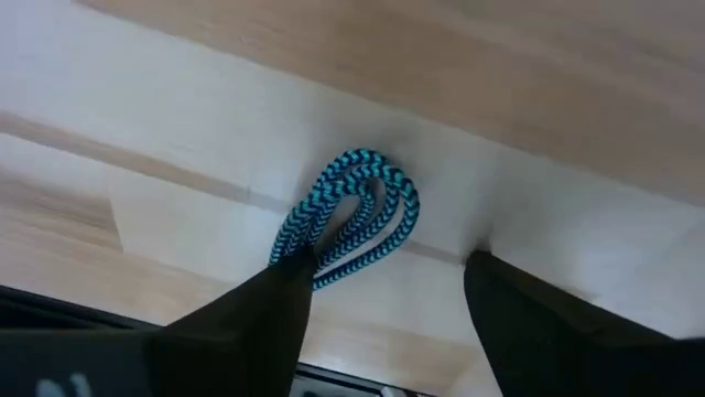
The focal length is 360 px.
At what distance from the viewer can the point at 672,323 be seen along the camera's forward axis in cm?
10.9

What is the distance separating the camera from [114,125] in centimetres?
8.9

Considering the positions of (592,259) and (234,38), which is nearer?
(234,38)

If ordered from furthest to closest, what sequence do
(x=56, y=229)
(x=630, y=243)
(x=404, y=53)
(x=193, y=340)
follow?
1. (x=56, y=229)
2. (x=630, y=243)
3. (x=404, y=53)
4. (x=193, y=340)

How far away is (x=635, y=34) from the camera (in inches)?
2.47

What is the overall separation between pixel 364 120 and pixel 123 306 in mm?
132

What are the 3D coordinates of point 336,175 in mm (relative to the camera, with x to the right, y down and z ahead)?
(-5, -6, 87)

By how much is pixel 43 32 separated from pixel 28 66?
1.2 cm

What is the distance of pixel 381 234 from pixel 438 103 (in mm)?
41

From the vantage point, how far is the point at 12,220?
11.8cm

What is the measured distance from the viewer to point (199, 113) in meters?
0.084

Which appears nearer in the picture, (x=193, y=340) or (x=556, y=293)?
(x=193, y=340)

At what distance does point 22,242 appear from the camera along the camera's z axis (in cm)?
12.6

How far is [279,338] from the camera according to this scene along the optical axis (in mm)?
73

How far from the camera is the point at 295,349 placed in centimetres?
8.5

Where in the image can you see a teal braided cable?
(356, 218)

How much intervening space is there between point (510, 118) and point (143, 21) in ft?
0.257

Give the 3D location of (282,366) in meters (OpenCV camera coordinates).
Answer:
(-0.016, 0.035, 0.076)
